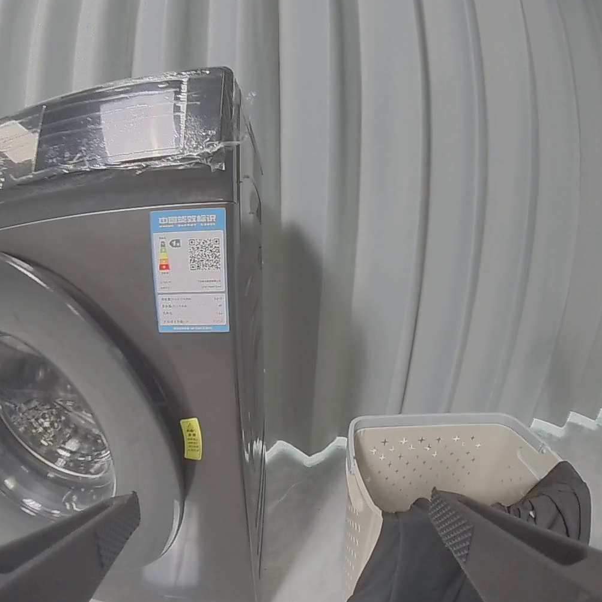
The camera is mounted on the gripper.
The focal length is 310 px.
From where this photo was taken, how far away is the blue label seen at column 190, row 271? Roughly 26.2 cm.
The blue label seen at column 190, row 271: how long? Roughly 10.7 cm.
